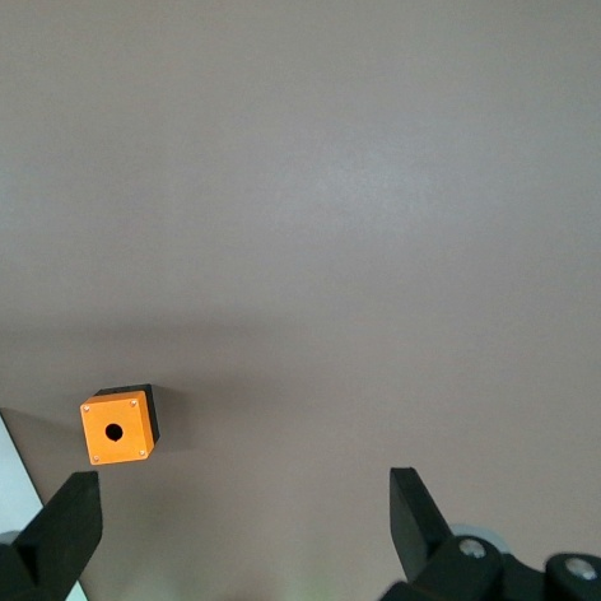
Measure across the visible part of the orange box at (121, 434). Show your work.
Actual span ≈ 8.8 cm
Endpoints: (113, 388), (126, 460)
Span in pixels = √((126 - 113)² + (460 - 388)²) = 73 px
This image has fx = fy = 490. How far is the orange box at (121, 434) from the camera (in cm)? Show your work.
Distance from the camera = focal length × actual span / span in pixels = 490 × 8.8 / 73 = 59.1 cm
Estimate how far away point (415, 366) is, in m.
0.634
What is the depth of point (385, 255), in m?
0.617
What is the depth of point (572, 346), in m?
0.626
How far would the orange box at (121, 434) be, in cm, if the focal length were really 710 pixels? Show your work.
Distance from the camera = focal length × actual span / span in pixels = 710 × 8.8 / 73 = 85.6 cm
